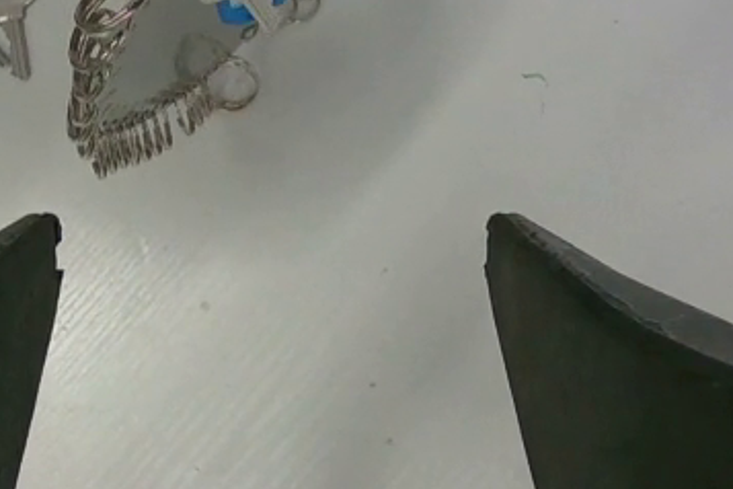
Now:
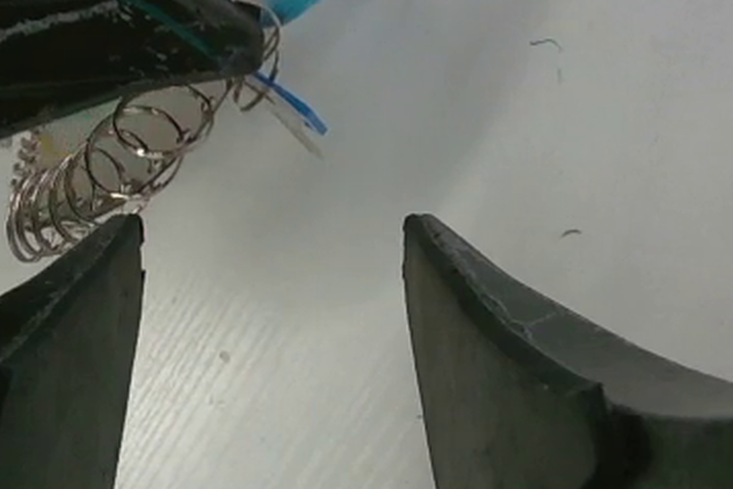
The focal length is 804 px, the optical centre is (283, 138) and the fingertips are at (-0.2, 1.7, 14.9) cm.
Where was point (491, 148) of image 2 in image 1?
[472, 159]
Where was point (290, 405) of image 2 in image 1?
[257, 359]
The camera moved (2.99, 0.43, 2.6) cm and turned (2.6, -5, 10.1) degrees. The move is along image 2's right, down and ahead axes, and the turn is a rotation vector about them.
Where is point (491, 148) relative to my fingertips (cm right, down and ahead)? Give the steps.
Same point in image 1: (472, 159)
Lens distortion: small
Corrected for the turn = (472, 159) rotated by (-2.6, 5, -10.1) degrees = (552, 156)
Disparity in x = 552 − 491 = 61 px
Pixels from centre = 552 − 283 = 269 px
Depth = (focal length × move right − pixels from centre × move ahead) ÷ disparity = (804 × 2.99 − 269 × 2.6) ÷ 61 = (2403.96 − 699.4) ÷ 61 = 1704.56 ÷ 61 = 27.9 cm
Right of the camera = (x − centre x) × depth ÷ focal length = (491 − 283) × 27.9 ÷ 804 = 7.2 cm
Down from the camera = (y − centre y) × depth ÷ focal length = (148 − 138) × 27.9 ÷ 804 = 0.3 cm
Offset = (right, down, depth) − fingertips = (7.2, 0.3, 27.9) − (-0.2, 1.7, 14.9) = (7.4, -1.4, 13.0) cm
Would closing now pinch that exact spot? no
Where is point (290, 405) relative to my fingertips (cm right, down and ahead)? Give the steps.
Same point in image 1: (257, 359)
Lens distortion: small
Corrected for the turn = (257, 359) rotated by (-2.6, 5, -10.1) degrees = (370, 394)
Disparity in x = 370 − 290 = 80 px
Pixels from centre = 370 − 283 = 87 px
Depth = (focal length × move right − pixels from centre × move ahead) ÷ disparity = (804 × 2.99 − 87 × 2.6) ÷ 80 = (2403.96 − 226.2) ÷ 80 = 2177.76 ÷ 80 = 27.2 cm
Right of the camera = (x − centre x) × depth ÷ focal length = (290 − 283) × 27.2 ÷ 804 = 0.2 cm
Down from the camera = (y − centre y) × depth ÷ focal length = (405 − 138) × 27.2 ÷ 804 = 9.0 cm
Offset = (right, down, depth) − fingertips = (0.2, 9.0, 27.2) − (-0.2, 1.7, 14.9) = (0.4, 7.3, 12.3) cm
Would closing now pinch that exact spot? no
